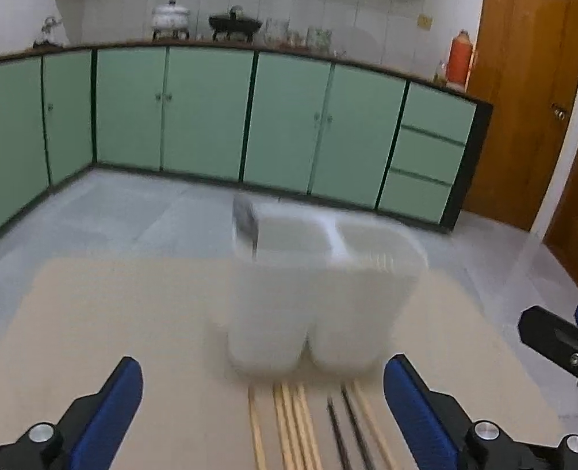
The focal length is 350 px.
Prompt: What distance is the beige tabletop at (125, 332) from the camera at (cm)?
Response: 29.4 centimeters

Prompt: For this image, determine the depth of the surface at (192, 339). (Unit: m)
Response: 0.306 meters

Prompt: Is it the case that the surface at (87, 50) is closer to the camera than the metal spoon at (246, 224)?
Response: nope

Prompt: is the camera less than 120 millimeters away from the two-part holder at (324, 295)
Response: nope

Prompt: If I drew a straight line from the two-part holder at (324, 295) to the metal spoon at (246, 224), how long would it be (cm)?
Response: 7.8 centimeters

